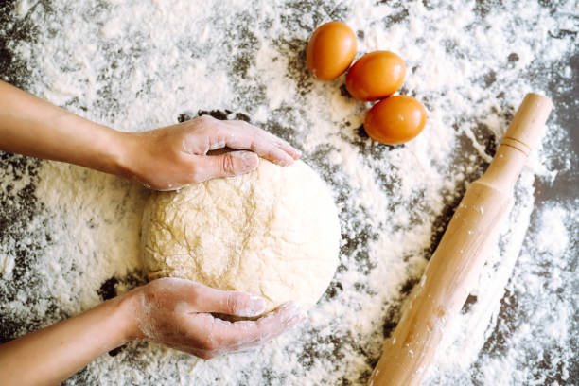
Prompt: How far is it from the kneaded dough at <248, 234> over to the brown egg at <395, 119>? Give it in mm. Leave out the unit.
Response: 171

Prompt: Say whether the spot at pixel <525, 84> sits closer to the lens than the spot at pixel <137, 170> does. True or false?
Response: False

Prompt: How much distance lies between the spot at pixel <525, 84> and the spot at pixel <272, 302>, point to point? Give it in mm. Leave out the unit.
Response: 338

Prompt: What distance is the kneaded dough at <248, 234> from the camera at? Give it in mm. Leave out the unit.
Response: 435

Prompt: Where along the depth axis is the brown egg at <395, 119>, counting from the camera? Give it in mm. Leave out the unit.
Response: 456

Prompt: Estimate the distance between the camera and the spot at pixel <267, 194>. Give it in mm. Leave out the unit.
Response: 438

